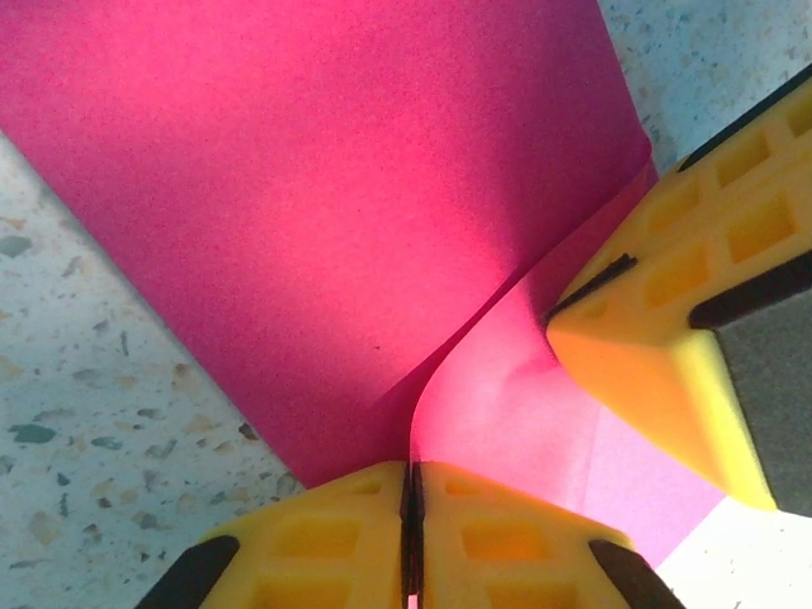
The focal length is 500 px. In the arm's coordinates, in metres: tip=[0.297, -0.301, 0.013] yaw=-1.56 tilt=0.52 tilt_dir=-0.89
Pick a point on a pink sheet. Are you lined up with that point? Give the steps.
Pink sheet: pixel (320, 180)
Where the gripper would land: (409, 481)
Error right in the picture ≈ -0.015 m
Error up in the picture ≈ 0.055 m
Picture right, in the arm's axes = (cos(yaw), sin(yaw)) = (cos(-1.56), sin(-1.56)) = (0.011, -1.000)
Picture up, in the arm's axes = (-sin(yaw), cos(yaw)) = (1.000, 0.011)
Move = error right × picture right + error up × picture up = -0.015 × (0.011, -1.000) + 0.055 × (1.000, 0.011) = (0.055, 0.016) m
New position = tip + move = (0.297, -0.301) + (0.055, 0.016) = (0.352, -0.285) m
Distance to move = √(0.055² + 0.016²) = 0.057 m
Lined up (within 0.02 m)? 0.057 ≥ 0.02, so no
